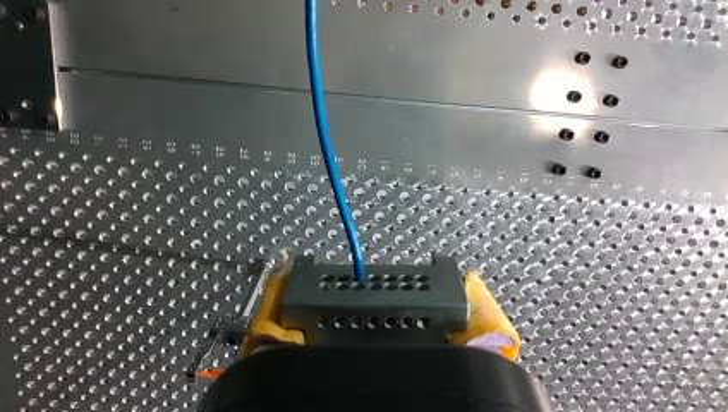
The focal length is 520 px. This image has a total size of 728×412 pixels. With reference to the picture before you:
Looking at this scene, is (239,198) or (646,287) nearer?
(239,198)

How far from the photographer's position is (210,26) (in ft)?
1.328

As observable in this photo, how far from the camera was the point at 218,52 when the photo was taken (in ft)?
1.347

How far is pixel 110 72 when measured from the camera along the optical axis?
418mm

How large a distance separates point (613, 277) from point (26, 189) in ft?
1.719

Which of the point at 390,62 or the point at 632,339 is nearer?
the point at 390,62

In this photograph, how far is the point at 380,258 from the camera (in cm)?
46.8

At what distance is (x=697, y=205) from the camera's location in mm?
453

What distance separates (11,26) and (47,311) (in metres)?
0.249

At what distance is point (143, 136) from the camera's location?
0.431 m

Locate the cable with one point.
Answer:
(327, 146)

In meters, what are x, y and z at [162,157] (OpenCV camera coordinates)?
(-0.172, -0.053, 0.436)

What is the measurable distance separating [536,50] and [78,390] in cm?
52.3

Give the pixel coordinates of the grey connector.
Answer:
(373, 284)

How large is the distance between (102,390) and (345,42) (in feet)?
1.323

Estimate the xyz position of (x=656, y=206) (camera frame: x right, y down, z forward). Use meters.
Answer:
(0.254, -0.012, 0.453)

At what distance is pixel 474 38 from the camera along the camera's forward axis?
408 mm

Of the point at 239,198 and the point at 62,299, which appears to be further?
the point at 62,299

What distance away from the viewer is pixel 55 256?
1.520ft
